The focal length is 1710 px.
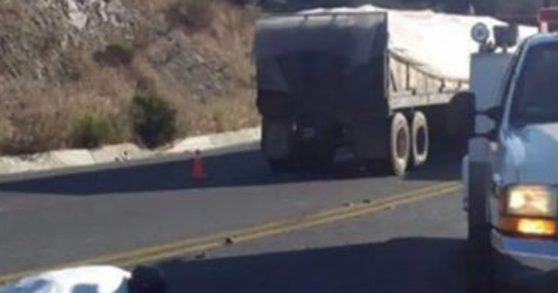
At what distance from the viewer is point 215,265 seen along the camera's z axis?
13917 millimetres

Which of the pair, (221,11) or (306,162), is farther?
(221,11)

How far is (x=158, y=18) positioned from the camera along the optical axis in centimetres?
4438

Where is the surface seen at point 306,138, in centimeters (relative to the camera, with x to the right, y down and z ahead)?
(42, -12, 2583)

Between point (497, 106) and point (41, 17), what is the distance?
2768 centimetres

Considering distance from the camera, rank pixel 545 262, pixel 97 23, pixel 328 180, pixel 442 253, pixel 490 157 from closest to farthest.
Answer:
pixel 545 262, pixel 490 157, pixel 442 253, pixel 328 180, pixel 97 23

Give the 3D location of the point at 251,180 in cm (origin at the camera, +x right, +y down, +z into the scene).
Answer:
(-39, 48, 2431)

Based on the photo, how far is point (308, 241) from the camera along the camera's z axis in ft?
51.5

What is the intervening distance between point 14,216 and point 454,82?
504 inches

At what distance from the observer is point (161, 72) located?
41.6 meters

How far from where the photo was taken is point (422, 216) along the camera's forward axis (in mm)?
18366

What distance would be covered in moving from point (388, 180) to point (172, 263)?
1098 centimetres

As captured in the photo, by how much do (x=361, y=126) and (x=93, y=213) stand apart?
7.66 m

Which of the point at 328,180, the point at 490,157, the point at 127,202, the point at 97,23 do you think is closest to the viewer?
the point at 490,157

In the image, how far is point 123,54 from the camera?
40.1 meters

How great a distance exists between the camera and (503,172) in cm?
947

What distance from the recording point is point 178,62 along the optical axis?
43101 millimetres

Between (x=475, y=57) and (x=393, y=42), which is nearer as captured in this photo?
(x=475, y=57)

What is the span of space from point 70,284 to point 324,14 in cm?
1502

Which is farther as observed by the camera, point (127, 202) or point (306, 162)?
point (306, 162)

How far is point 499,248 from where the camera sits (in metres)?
9.21

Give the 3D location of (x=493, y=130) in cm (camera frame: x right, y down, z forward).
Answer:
(139, -10, 1101)

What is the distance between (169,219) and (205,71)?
2623 cm
